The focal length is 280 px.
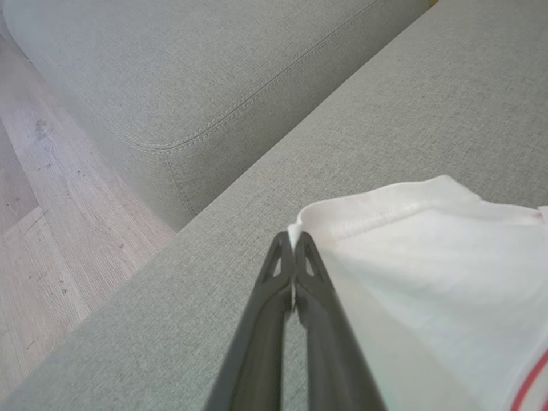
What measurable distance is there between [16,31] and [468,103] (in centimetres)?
100.7

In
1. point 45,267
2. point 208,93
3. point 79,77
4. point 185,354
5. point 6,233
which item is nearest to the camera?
point 185,354

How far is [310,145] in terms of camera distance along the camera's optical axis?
22.8 centimetres

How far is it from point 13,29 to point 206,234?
0.951 meters

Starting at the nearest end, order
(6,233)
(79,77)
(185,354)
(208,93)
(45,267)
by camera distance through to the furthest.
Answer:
(185,354)
(208,93)
(79,77)
(45,267)
(6,233)

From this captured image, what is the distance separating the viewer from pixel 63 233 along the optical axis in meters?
0.751

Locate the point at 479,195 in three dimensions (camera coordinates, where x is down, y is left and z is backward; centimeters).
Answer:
(-0.6, -12.5, -16.0)

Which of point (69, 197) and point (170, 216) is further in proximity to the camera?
point (69, 197)

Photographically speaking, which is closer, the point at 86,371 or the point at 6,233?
the point at 86,371

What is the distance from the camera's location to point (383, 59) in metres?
0.272

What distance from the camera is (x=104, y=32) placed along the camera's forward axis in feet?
1.492

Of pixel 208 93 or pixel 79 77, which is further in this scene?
pixel 79 77

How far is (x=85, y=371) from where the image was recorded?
0.175 m

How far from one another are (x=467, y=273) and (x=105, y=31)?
577 millimetres

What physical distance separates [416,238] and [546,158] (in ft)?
0.339

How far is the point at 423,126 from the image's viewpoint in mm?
202

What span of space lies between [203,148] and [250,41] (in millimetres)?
155

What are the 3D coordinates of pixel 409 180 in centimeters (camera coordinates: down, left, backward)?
(-1.6, -9.0, -17.9)

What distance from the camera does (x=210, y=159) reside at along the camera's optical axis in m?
0.331

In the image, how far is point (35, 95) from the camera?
1184 millimetres

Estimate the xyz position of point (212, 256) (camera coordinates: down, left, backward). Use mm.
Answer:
(35, 42, -194)

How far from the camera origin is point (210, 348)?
15.6 centimetres

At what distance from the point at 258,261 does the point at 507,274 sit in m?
0.138
